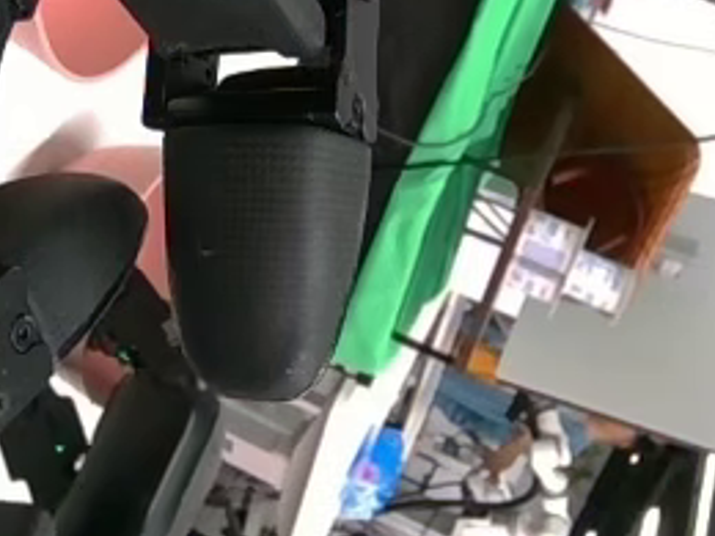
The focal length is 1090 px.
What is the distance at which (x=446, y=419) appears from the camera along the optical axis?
3186mm

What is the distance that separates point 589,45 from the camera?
51.41 inches

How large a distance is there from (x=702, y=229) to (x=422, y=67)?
0.960 metres

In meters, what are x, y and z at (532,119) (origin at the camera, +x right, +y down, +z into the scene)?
(0.197, -0.171, 1.263)

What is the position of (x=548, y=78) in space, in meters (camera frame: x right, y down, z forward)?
(0.223, -0.224, 1.295)

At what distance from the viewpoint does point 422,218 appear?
3.587ft

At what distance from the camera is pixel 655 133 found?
1197 mm

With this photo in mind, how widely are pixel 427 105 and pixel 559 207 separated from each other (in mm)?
300

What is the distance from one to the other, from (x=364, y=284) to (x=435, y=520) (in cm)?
219.4

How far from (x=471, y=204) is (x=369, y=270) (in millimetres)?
212

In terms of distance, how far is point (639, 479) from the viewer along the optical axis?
5377 millimetres

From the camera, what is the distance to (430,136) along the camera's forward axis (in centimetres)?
102.0

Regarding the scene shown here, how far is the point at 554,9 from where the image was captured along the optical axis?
1295 millimetres

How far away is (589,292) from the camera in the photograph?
1.165 metres

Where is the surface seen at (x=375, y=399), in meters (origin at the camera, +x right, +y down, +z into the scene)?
(0.021, 0.178, 1.535)

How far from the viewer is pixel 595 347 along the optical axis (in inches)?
62.72
